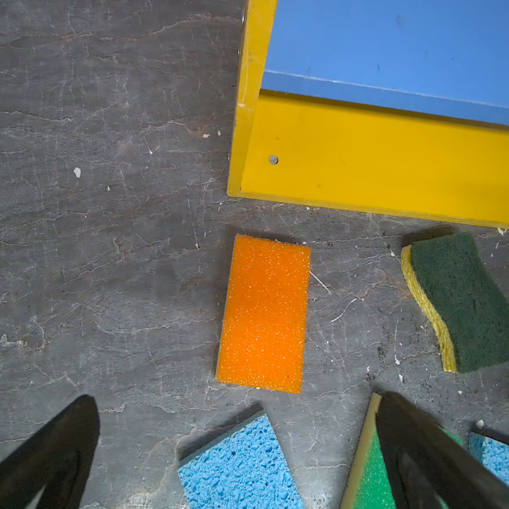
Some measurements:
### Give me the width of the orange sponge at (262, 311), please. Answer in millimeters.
That'd be about 68 mm.

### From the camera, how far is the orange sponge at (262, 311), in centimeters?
That's 24.2 cm.

